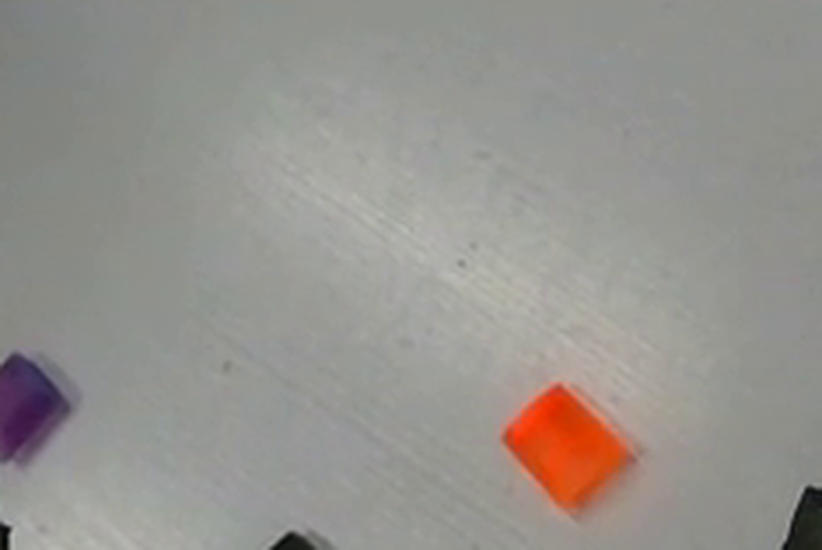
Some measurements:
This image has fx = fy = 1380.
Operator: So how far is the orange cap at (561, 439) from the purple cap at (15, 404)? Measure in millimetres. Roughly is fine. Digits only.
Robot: 193
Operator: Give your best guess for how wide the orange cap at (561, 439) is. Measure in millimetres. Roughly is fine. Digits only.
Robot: 33
